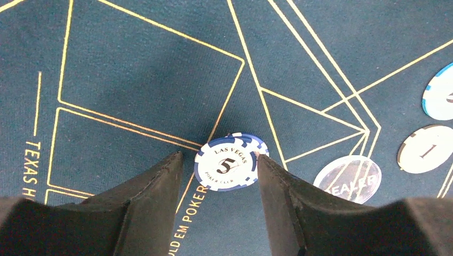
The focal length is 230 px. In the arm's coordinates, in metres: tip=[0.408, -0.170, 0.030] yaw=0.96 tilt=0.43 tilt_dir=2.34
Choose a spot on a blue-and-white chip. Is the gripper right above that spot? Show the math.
Blue-and-white chip: pixel (438, 94)
Going straight down, the gripper lands at: (218, 157)
Offset right in the picture: about 0.140 m
Offset up in the picture: about 0.038 m
Picture right, in the arm's axes = (cos(yaw), sin(yaw)) = (cos(0.96), sin(0.96)) = (0.574, 0.819)
Picture up, in the arm's axes = (-sin(yaw), cos(yaw)) = (-0.819, 0.574)
Move = offset right * picture right + offset up * picture up = 0.140 * (0.574, 0.819) + 0.038 * (-0.819, 0.574) = (0.049, 0.136) m
Goal = tip + move = (0.408, -0.170) + (0.049, 0.136) = (0.457, -0.034) m
Length of the move = sqrt(0.049^2 + 0.136^2) = 0.145 m
Lined up (within 0.02 m)? 0.145 >= 0.02, so no
